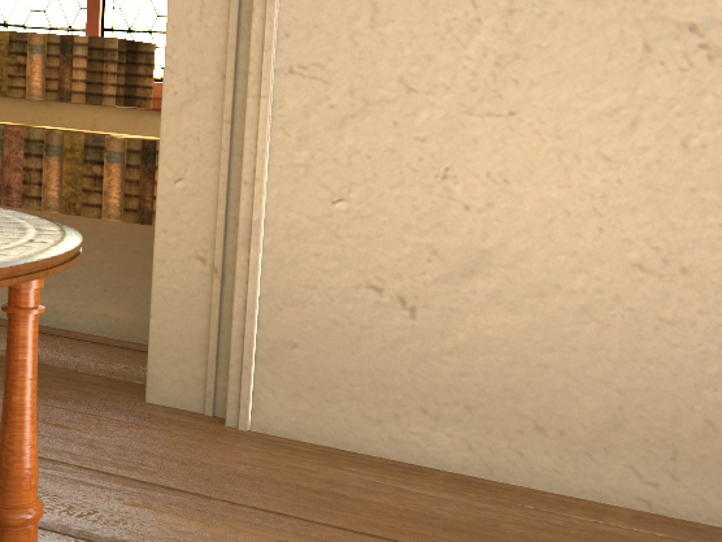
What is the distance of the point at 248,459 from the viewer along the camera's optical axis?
13.1ft

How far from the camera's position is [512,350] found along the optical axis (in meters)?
3.89

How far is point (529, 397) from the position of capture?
3.88 m

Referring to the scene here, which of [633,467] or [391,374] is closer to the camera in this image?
[633,467]

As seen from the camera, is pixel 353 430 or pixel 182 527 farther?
pixel 353 430

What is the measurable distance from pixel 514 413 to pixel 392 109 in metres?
1.12

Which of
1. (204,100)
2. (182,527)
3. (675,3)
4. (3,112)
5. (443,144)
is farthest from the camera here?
(3,112)

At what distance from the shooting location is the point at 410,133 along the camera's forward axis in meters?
3.96

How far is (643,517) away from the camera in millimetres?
3692

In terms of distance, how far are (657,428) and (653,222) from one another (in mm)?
665

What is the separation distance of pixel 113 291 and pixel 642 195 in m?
2.99

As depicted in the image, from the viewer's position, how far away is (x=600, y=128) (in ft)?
12.1

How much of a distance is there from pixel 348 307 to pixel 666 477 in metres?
1.24

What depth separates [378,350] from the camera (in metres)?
4.09

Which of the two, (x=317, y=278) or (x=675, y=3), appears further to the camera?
(x=317, y=278)

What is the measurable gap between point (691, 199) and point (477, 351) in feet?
2.89

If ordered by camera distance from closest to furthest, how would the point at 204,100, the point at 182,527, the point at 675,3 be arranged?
the point at 182,527 < the point at 675,3 < the point at 204,100

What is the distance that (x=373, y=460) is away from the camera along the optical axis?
161 inches

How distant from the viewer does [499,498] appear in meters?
3.78

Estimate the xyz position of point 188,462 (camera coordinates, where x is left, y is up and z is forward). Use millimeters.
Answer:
(581, -646, 3902)

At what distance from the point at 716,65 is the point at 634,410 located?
3.69 feet

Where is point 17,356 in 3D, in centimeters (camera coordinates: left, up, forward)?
(57, -14, 193)

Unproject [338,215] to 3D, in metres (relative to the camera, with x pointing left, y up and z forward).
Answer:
(0.08, 0.20, 4.10)
